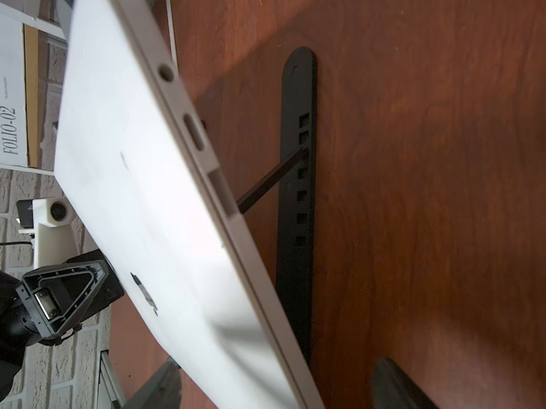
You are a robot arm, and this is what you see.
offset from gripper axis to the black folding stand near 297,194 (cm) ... 1 right, 2 up
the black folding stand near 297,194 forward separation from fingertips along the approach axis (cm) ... 11
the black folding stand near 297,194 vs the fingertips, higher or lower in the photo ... higher
